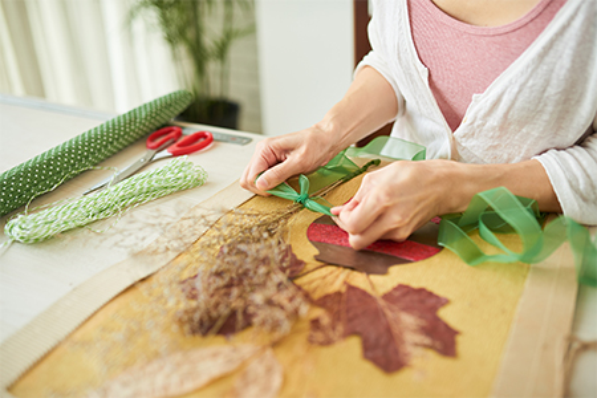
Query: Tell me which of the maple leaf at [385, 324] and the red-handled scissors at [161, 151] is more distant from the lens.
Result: the red-handled scissors
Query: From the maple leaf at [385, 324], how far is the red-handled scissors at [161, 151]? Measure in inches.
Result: approximately 16.4 in
